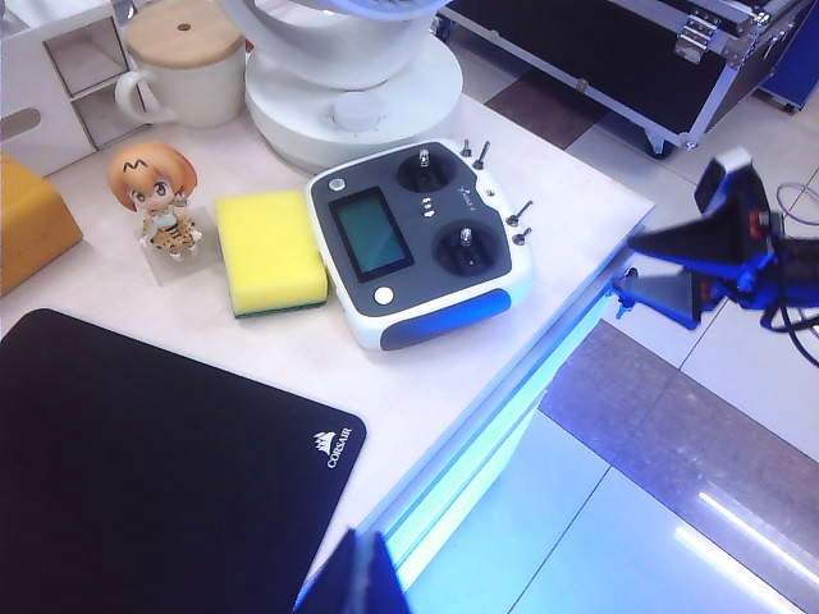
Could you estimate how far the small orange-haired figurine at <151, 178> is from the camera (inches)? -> approx. 16.0 inches
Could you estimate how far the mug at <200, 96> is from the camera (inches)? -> approx. 21.0 inches
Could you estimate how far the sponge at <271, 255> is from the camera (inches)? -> approx. 17.4 inches
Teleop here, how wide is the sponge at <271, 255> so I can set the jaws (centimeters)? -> approx. 6.8 centimeters
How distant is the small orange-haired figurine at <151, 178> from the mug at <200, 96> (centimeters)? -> approx. 16.5 centimeters
